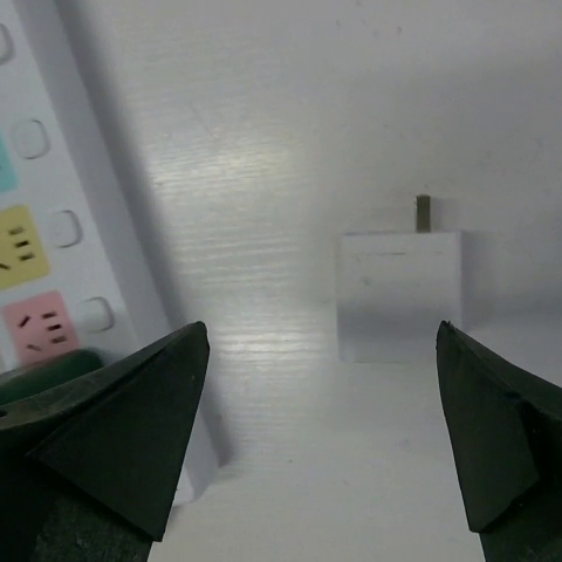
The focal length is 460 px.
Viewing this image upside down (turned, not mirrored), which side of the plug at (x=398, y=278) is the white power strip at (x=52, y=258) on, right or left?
right
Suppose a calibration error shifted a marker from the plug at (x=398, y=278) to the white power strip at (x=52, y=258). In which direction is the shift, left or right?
left
